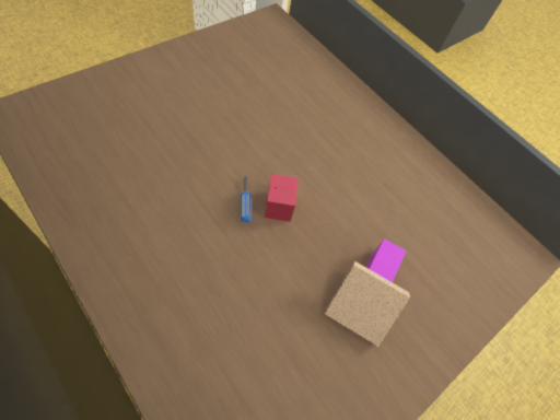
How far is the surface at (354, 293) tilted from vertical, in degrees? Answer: Approx. 48°
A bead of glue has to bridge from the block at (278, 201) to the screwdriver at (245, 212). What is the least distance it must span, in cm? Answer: Approx. 3 centimeters
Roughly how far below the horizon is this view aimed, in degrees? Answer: Approx. 59°
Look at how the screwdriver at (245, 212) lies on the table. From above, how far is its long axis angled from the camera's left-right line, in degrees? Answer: Approx. 87°
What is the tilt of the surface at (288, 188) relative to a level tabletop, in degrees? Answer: Approx. 0°
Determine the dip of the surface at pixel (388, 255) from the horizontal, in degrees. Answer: Approx. 0°
